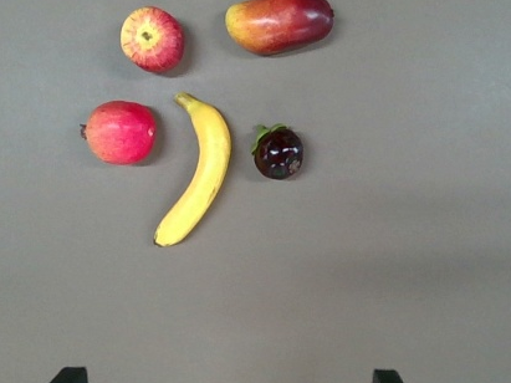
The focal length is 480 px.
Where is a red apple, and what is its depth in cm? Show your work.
Pixel: (153, 40)
Endpoints: (124, 25), (183, 54)
Size in pixels = √((183 - 124)² + (54 - 25)²) = 66 px
Real size ≈ 7.0 cm
Distance = focal length × real size / size in pixels = 480 × 7.0 / 66 = 50.9 cm
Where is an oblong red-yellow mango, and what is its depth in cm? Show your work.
Pixel: (280, 20)
Endpoints: (232, 37), (330, 5)
Size in pixels = √((330 - 232)² + (37 - 5)²) = 103 px
Real size ≈ 11.6 cm
Distance = focal length × real size / size in pixels = 480 × 11.6 / 103 = 54.1 cm
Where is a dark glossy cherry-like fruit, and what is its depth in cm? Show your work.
Pixel: (280, 153)
Endpoints: (277, 127), (277, 179)
Size in pixels = 179 - 127 = 52 px
Real size ≈ 6.1 cm
Distance = focal length × real size / size in pixels = 480 × 6.1 / 52 = 56.3 cm
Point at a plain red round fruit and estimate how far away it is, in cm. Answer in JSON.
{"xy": [121, 132], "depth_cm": 54.1}
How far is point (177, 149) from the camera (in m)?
0.612
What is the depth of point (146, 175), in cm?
61.8
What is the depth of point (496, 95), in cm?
58.6
